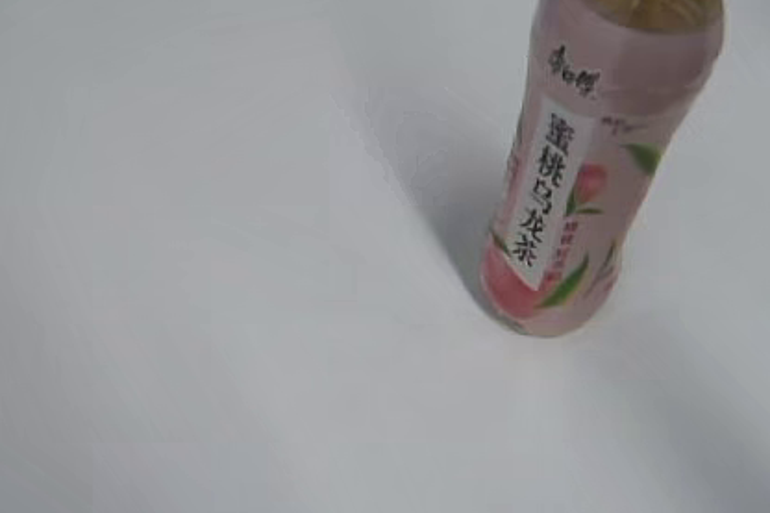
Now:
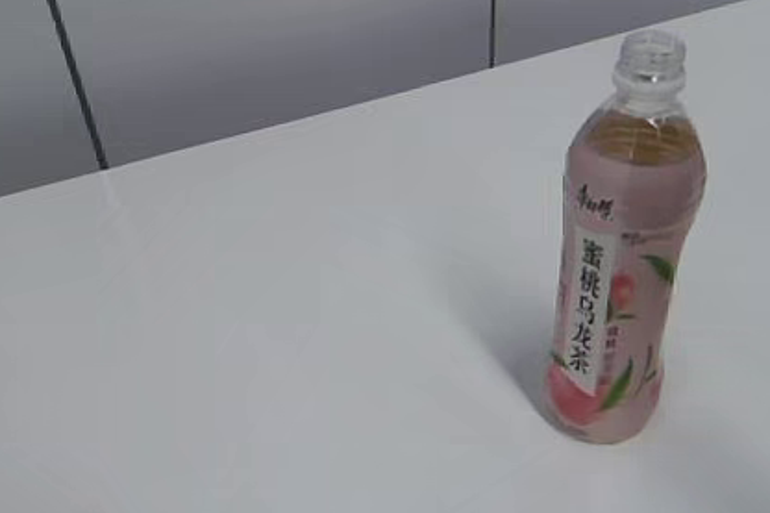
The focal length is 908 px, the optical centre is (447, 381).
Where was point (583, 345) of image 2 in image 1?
[533, 235]
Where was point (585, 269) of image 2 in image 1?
[548, 150]
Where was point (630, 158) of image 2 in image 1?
[629, 15]
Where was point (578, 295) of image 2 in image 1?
[534, 177]
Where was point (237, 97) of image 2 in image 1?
out of view
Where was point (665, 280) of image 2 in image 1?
[645, 172]
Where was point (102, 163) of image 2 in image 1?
out of view
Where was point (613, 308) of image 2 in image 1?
[576, 200]
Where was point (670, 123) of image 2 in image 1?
out of view
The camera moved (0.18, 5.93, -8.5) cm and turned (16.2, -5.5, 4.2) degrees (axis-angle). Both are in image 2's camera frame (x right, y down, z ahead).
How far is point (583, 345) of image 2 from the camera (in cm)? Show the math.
Same point in image 1: (533, 235)
Lens distortion: small
Without the rotation = (533, 235) rotated by (-16.2, 5.5, -4.2) degrees = (620, 484)
Shift in y = 484 - 345 = 139 px
Pixels from centre = 484 - 381 = 103 px
Depth = (focal length * move down - pixels from centre * move ahead) / shift = (908 * 5.93 - 103 * (-8.5)) / 139 = (5384.44 - (-875.5)) / 139 = 6259.94 / 139 = 45.0 cm
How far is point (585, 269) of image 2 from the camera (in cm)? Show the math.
Same point in image 1: (548, 150)
Lens distortion: small
Without the rotation = (548, 150) rotated by (-16.2, 5.5, -4.2) degrees = (626, 400)
Shift in y = 400 - 269 = 131 px
Pixels from centre = 400 - 381 = 19 px
Depth = (focal length * move down - pixels from centre * move ahead) / shift = (908 * 5.93 - 19 * (-8.5)) / 131 = (5384.44 - (-161.5)) / 131 = 5545.94 / 131 = 42.3 cm
